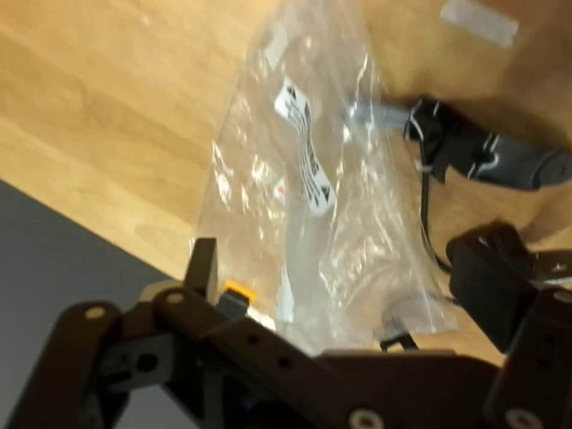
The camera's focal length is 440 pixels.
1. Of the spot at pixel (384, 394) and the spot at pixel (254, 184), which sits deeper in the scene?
The spot at pixel (254, 184).
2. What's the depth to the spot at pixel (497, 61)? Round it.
~25 centimeters.
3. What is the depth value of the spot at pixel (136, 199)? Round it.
~38 centimeters.
